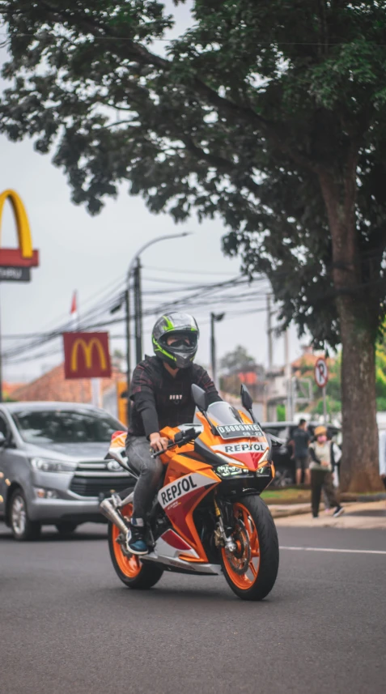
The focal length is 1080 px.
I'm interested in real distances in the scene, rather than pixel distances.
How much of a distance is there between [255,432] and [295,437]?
2044cm

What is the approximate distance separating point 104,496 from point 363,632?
371 centimetres

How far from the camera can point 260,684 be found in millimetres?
4836

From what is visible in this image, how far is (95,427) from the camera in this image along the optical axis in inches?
596

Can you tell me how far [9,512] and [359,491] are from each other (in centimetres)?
791

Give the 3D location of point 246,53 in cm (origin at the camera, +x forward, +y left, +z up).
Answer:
(1697, -84, 461)

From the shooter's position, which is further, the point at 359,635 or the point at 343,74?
the point at 343,74

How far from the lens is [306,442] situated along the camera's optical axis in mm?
27453

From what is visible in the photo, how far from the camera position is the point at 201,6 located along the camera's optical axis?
54.9ft

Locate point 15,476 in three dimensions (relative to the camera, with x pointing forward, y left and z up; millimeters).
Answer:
(14203, 2337, -1707)

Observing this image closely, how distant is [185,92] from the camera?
2023cm

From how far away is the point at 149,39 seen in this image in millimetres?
17812

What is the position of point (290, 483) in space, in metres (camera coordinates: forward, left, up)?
(29.81, -2.69, -3.79)

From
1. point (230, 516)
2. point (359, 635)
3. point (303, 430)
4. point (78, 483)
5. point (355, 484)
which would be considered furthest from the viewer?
point (303, 430)

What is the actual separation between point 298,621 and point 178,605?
1.32 metres

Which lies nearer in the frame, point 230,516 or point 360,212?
point 230,516

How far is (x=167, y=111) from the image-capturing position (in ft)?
67.7

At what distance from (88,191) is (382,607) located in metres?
17.5

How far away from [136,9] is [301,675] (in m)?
13.8

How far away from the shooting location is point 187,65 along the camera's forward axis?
17250 mm

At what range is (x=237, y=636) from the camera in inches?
236

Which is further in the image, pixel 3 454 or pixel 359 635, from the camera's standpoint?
pixel 3 454

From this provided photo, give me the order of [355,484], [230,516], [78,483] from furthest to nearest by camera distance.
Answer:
[355,484], [78,483], [230,516]
